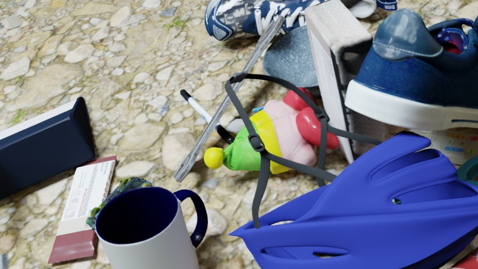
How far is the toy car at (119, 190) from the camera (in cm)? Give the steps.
Opposite edges: (86, 222), (143, 178)
Real size ≈ 8.4 cm
Size in the image = √((143 - 86)² + (222 - 178)²) = 72 px
Focal length ≈ 590 px
Depth = focal length × real size / size in the image = 590 × 8.4 / 72 = 68.8 cm
